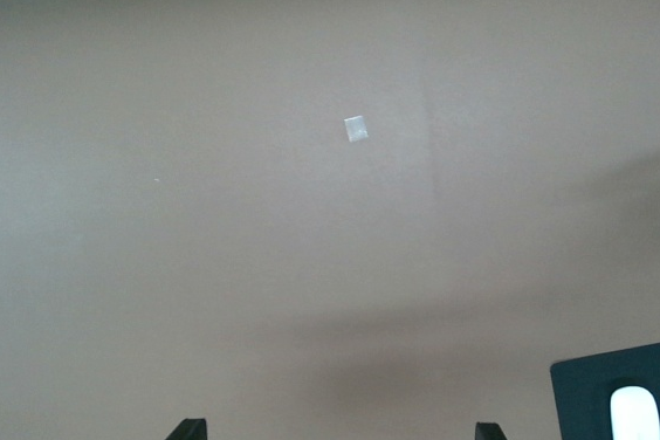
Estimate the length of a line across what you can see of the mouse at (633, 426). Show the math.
Real size: about 5.9 cm
Edge pixels: (612, 428), (659, 424)
Size in the image = sqrt((659 - 612)^2 + (428 - 424)^2) = 47 px
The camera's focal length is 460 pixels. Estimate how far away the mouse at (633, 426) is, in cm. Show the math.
Depth = focal length * real size / size in the image = 460 * 5.9 / 47 = 57.7 cm
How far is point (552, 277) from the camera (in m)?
0.596
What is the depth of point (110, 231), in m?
0.627
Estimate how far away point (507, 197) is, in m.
0.588
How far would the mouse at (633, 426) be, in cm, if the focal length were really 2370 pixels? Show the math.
Depth = focal length * real size / size in the image = 2370 * 5.9 / 47 = 297.5 cm
